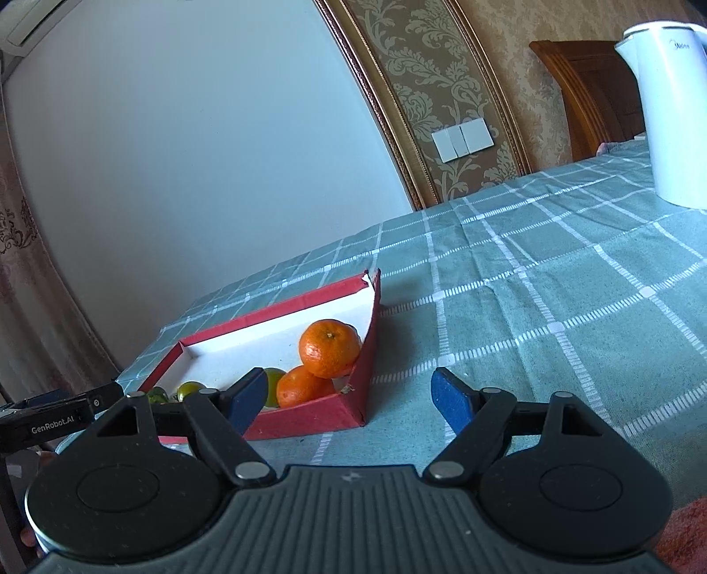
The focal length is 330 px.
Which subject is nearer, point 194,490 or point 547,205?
point 194,490

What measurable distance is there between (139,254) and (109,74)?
669 mm

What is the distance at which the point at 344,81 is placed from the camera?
2.554ft

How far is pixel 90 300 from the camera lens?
0.948m

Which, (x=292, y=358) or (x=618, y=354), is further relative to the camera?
(x=292, y=358)

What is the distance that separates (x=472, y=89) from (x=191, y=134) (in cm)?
82.4

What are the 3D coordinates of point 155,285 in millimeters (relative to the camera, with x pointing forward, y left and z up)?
(971, 652, 31)

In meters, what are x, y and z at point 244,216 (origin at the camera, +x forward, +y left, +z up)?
(0.915, 0.310, 0.231)

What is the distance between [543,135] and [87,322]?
173.6 cm

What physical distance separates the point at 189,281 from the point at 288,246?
34.8cm

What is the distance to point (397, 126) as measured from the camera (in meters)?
0.781

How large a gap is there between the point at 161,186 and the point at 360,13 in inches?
30.66

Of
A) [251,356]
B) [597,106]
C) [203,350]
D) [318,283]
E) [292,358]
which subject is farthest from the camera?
[597,106]

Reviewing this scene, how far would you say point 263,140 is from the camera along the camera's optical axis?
83.8 cm

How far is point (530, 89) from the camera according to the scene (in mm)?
801

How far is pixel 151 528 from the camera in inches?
1.40

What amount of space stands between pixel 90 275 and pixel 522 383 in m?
1.288

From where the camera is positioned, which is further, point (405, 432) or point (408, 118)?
point (408, 118)

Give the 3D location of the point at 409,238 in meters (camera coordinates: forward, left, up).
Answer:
(0.521, -0.095, 0.091)

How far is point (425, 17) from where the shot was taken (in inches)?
26.50

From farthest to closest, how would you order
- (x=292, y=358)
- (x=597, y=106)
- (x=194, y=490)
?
1. (x=597, y=106)
2. (x=292, y=358)
3. (x=194, y=490)

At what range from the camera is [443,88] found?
0.755 m

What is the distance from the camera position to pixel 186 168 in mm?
851
